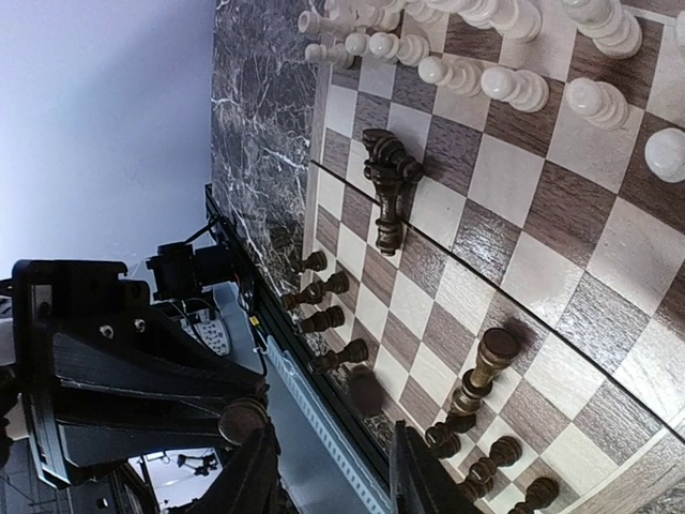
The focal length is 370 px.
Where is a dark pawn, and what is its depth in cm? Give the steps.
Location: (355, 352)
Edges: (307, 367), (366, 348)
Span in pixels = sqrt((366 - 307)^2 + (367 - 348)^2) = 62 px
Actual span ≈ 4.4 cm
Depth = focal length * actual span / span in pixels = 370 * 4.4 / 62 = 26.3 cm
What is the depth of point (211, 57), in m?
0.577
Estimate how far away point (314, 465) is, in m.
0.496
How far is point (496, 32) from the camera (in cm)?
11.7
